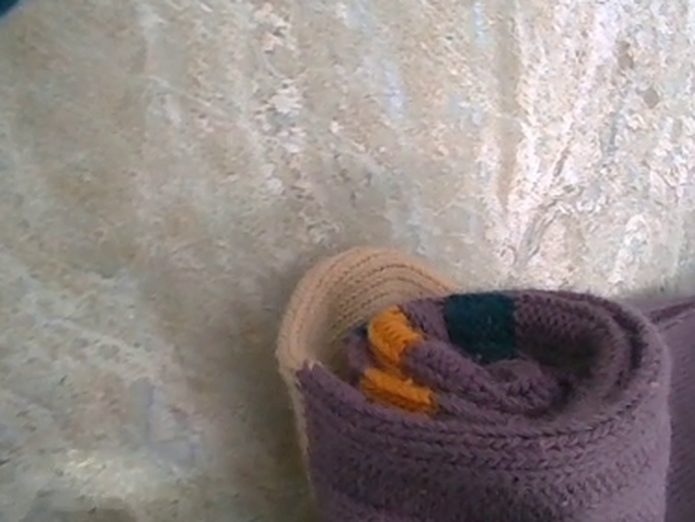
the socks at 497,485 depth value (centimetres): 8.5
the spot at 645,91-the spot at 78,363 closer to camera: spot at 78,363
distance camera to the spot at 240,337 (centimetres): 10.3
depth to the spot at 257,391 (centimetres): 10.5
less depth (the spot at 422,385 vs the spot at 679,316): spot at 422,385
